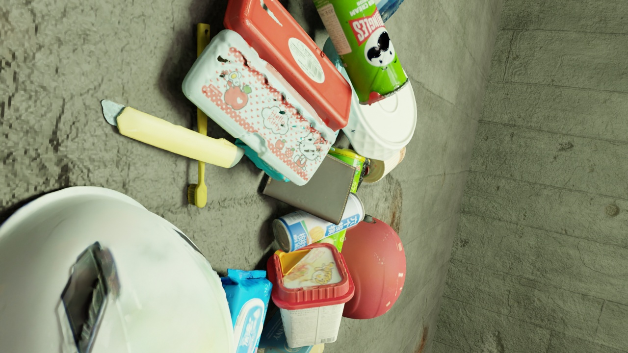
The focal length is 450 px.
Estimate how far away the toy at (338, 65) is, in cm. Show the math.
Opposite edges: (330, 38), (341, 148)
Actual span ≈ 16.2 cm
Apparent span = √((341 - 330)² + (148 - 38)²) = 111 px
Depth = focal length × actual span / apparent span = 450 × 16.2 / 111 = 65.7 cm
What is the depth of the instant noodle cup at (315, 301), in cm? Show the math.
Opposite edges: (313, 243), (312, 345)
Actual span ≈ 15.1 cm
Apparent span = √((313 - 312)² + (345 - 243)²) = 102 px
Depth = focal length × actual span / apparent span = 450 × 15.1 / 102 = 66.6 cm
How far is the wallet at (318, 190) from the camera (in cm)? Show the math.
Opposite edges: (268, 178), (344, 210)
Actual span ≈ 11.7 cm
Apparent span = √((344 - 268)² + (210 - 178)²) = 82 px
Depth = focal length × actual span / apparent span = 450 × 11.7 / 82 = 64.2 cm
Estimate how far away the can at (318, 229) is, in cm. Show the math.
Opposite edges: (275, 238), (362, 203)
Actual span ≈ 14.2 cm
Apparent span = √((362 - 275)² + (238 - 203)²) = 94 px
Depth = focal length × actual span / apparent span = 450 × 14.2 / 94 = 68.0 cm
